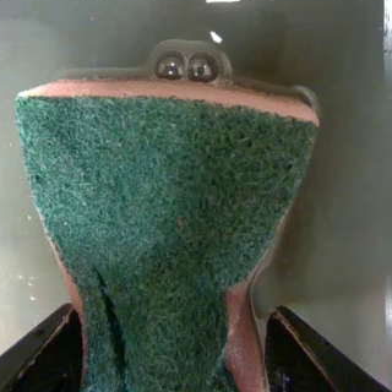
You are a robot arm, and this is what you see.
Relative to my fingertips, how far to the side is the green sponge at <165, 209>, in cm? Answer in JSON. Use signs: + is right.
Answer:
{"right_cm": -0.1}
What's the camera's distance to the green sponge at <165, 209>, in cm? Answer in JSON.
Answer:
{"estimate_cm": 6.9}
